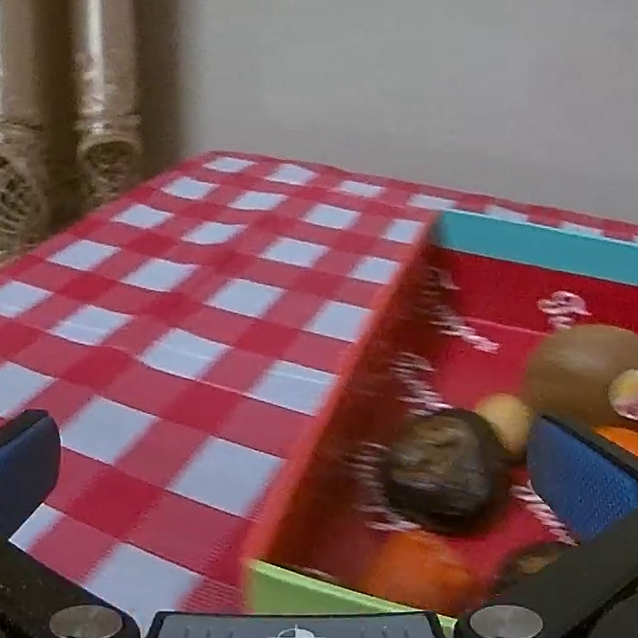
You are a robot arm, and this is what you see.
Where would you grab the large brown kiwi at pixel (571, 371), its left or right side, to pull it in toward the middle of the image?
left
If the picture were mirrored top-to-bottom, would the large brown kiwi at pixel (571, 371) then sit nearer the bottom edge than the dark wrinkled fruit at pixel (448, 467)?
yes
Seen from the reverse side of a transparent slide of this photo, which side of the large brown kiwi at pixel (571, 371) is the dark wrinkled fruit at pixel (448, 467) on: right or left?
right
